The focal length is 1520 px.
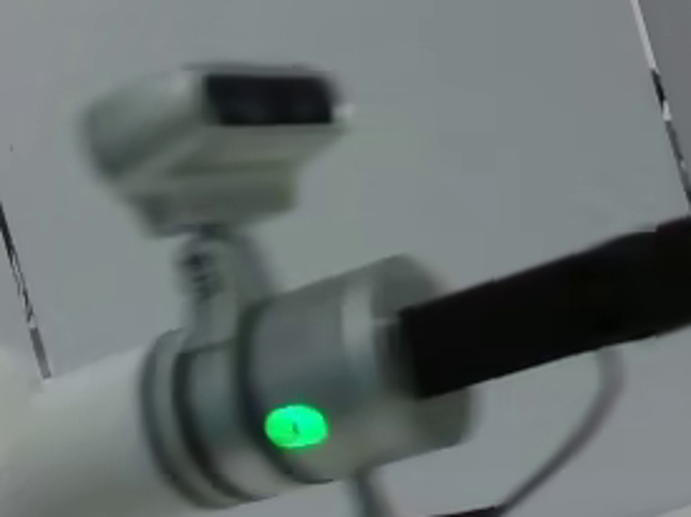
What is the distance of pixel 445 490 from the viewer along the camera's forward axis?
0.906 m

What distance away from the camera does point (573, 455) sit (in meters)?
0.920

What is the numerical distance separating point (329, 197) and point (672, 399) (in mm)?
248

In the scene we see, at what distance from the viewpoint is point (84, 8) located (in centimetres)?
86.0

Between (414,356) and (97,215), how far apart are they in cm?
46.7

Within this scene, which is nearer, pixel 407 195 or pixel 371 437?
pixel 371 437

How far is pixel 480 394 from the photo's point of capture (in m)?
0.914

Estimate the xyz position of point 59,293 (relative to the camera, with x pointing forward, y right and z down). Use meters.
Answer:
(0.853, -0.160, 0.020)

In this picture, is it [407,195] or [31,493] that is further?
[407,195]

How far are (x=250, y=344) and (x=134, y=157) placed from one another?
64mm

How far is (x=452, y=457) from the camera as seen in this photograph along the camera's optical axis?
0.908m

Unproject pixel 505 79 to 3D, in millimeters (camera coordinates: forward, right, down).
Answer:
(923, 97, -109)

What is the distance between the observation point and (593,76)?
3.073 feet

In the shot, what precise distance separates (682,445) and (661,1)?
27.2 cm

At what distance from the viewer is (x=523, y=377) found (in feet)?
3.021

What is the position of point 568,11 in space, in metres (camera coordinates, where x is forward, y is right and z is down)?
(0.934, 0.137, -0.152)

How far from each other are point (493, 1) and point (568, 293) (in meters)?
0.540

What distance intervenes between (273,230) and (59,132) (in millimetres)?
134

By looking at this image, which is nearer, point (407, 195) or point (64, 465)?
point (64, 465)

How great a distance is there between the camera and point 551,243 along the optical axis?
3.041ft

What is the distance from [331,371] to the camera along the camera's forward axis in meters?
0.427
